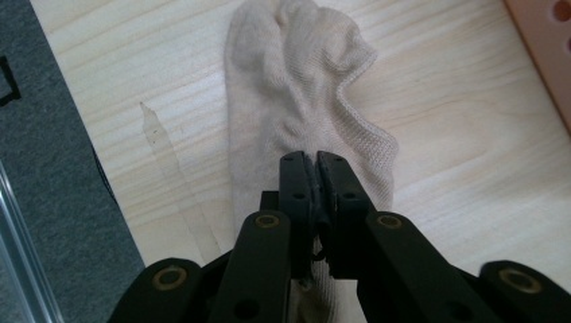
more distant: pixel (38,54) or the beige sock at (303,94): Pixel (38,54).
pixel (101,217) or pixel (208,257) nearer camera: Pixel (208,257).
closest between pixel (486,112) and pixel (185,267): Pixel (185,267).
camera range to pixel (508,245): 14.0 centimetres.
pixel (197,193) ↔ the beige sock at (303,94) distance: 7.0 centimetres.
